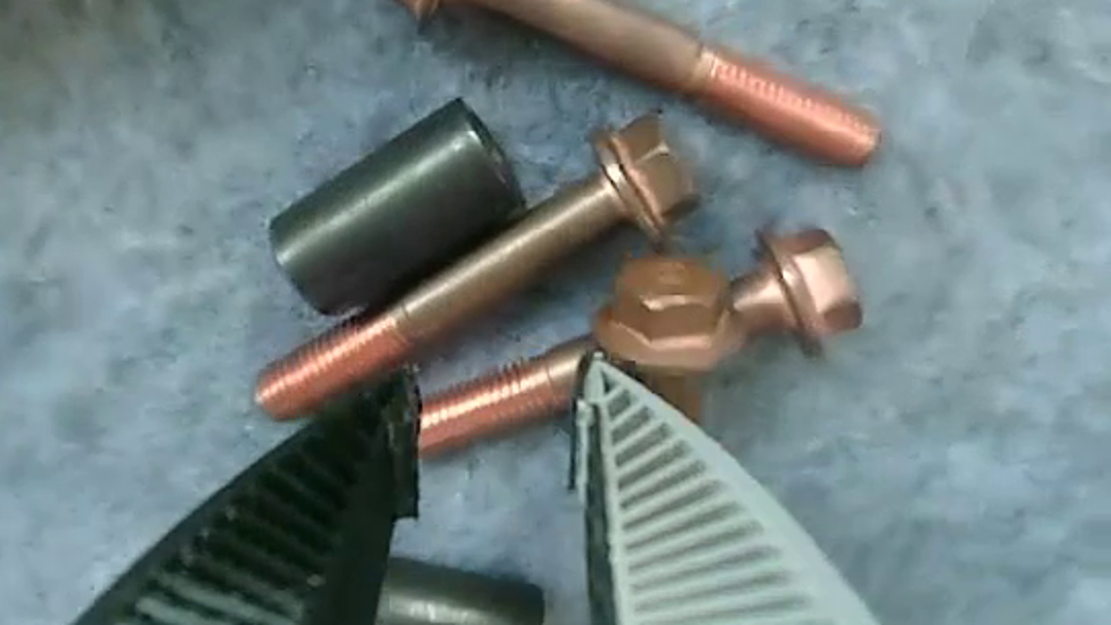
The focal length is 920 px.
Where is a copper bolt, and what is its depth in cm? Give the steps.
Position in the image: (640, 185)
Opposite edges: (329, 399), (675, 153)
Span in pixels = sqrt((675 - 329)**2 + (399 - 153)**2) = 425 px
Actual span ~ 6.8 cm
Depth = focal length * actual span / span in pixels = 920 * 6.8 / 425 = 14.7 cm
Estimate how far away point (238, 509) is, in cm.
10.2
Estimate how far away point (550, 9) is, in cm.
13.9
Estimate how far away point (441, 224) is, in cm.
14.1
